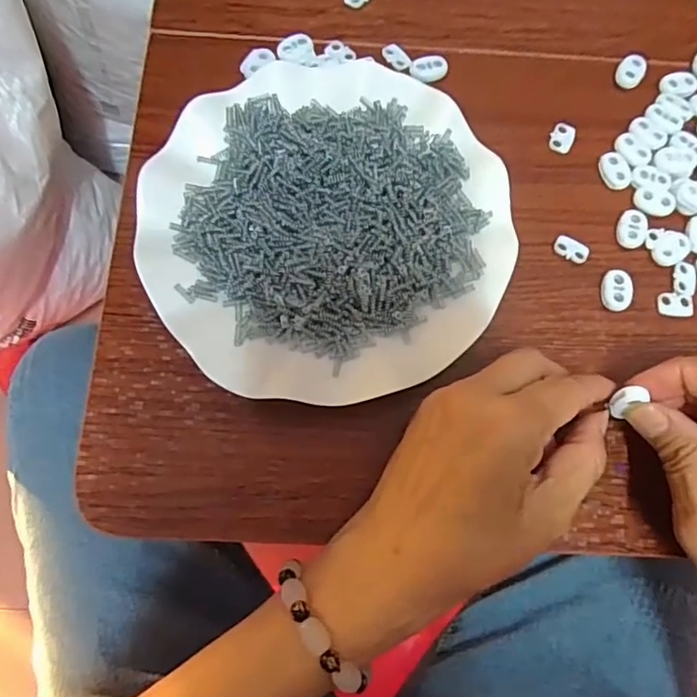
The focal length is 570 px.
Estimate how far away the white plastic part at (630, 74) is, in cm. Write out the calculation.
Opposite edges: (631, 54), (631, 89)
True size: about 2.2 cm
Size in the image = 89 - 54 = 35 px
Distance from the camera = focal length * true size / size in the image = 570 * 2.2 / 35 = 35.8 cm
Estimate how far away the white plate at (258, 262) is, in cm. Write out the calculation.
Opposite edges: (133, 240), (517, 240)
True size: about 20.0 cm
Size in the image = 517 - 133 = 384 px
Distance from the camera = focal length * true size / size in the image = 570 * 20.0 / 384 = 29.7 cm
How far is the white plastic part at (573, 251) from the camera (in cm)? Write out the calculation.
Opposite edges: (554, 242), (588, 259)
True size: about 2.1 cm
Size in the image = sqrt((588 - 554)^2 + (259 - 242)^2) = 38 px
Distance from the camera = focal length * true size / size in the image = 570 * 2.1 / 38 = 31.5 cm
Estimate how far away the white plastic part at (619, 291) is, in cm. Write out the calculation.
Opposite edges: (617, 269), (617, 312)
True size: about 2.3 cm
Size in the image = 312 - 269 = 43 px
Distance from the camera = focal length * true size / size in the image = 570 * 2.3 / 43 = 30.5 cm
